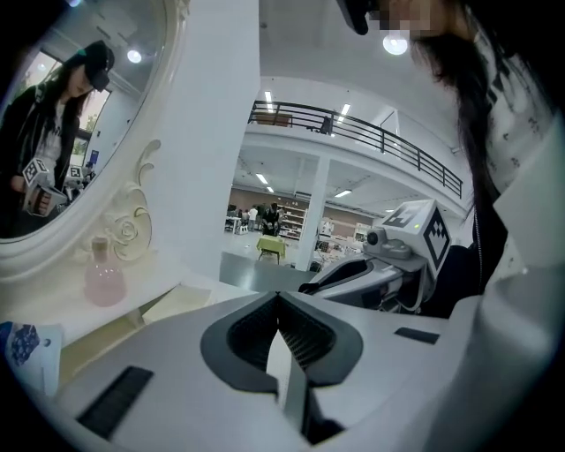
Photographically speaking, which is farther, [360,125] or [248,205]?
[248,205]

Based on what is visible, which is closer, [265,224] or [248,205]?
[265,224]

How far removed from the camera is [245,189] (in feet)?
16.478

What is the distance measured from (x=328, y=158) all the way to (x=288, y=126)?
131.2 cm

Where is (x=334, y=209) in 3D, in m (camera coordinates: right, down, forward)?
(2.157, -0.678, 5.137)

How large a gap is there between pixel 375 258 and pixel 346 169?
3.405 metres

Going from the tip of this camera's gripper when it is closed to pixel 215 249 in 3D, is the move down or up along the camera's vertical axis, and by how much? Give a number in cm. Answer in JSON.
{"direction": "down", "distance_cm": 9.1}

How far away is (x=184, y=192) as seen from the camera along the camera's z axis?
1.330 feet

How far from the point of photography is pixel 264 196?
16.734 ft

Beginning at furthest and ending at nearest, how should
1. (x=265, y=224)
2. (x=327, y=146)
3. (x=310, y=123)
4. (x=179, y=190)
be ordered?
(x=265, y=224) > (x=310, y=123) > (x=327, y=146) > (x=179, y=190)

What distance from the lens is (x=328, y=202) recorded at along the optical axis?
5132 mm

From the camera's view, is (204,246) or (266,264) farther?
(266,264)

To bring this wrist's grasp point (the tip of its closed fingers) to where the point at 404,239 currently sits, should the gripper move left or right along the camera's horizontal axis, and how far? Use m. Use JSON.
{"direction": "right", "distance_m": 0.129}

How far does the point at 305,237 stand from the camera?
8.787 feet

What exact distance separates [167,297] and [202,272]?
444 millimetres

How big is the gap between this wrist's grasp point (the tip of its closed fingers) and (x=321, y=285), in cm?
4.4

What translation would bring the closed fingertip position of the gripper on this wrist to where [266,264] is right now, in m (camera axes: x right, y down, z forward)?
(-0.322, 0.766, 2.675)

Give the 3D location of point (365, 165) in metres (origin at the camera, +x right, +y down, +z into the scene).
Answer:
(1.827, -1.324, 2.457)

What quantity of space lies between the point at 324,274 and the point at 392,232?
0.097m

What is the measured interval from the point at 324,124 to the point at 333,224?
3.523 m

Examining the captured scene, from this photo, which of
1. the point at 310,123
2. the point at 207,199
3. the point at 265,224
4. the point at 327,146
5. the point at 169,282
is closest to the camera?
the point at 169,282

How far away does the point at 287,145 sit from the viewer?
2.540m

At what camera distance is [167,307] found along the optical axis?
20.6cm

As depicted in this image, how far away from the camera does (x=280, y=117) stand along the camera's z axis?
8.792 ft

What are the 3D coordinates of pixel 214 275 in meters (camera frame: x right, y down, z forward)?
(-0.443, 0.334, 0.813)

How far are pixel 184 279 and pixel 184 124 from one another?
469mm

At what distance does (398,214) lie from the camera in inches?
5.54
